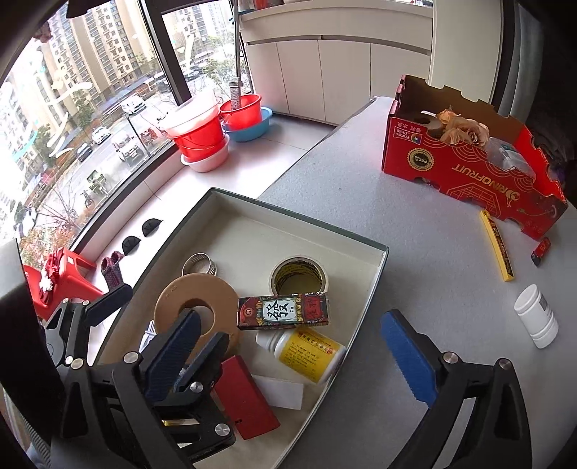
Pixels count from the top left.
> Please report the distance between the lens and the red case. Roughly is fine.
The red case sits about 136 mm away.
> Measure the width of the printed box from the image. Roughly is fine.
roughly 23 mm
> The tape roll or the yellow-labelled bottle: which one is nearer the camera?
The nearer one is the yellow-labelled bottle.
